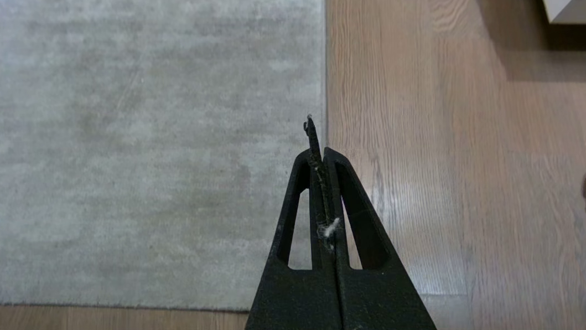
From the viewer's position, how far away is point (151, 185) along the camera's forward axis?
75.1cm

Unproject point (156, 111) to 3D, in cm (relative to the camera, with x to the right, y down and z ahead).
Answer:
(-30.8, -12.0, 81.1)

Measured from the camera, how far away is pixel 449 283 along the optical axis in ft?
2.217

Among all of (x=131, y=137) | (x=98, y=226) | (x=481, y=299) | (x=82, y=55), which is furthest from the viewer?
(x=82, y=55)

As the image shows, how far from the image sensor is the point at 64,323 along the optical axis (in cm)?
67.2

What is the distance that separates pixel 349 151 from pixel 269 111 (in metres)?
0.204

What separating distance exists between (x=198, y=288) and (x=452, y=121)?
643 mm

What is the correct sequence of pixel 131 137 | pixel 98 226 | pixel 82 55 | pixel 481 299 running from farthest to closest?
1. pixel 82 55
2. pixel 131 137
3. pixel 98 226
4. pixel 481 299

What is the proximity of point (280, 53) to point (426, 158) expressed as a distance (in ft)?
1.361

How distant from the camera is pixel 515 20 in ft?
2.988

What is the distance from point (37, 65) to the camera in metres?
0.854

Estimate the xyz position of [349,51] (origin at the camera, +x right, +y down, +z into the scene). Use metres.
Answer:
(0.136, -0.272, 0.874)

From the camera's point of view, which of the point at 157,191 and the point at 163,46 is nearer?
the point at 157,191

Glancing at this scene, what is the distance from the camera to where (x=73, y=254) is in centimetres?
70.8

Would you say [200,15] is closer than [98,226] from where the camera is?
No

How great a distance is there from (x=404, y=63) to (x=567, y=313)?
607 millimetres

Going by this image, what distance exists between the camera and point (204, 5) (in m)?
0.923

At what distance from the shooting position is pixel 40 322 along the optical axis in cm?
67.5

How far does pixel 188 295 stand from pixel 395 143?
1.727ft

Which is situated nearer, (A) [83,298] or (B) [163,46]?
(A) [83,298]

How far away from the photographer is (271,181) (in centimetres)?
74.7

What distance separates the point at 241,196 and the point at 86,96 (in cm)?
44.2

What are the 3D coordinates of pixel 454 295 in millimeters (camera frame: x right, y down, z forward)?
(306, 248, 668)
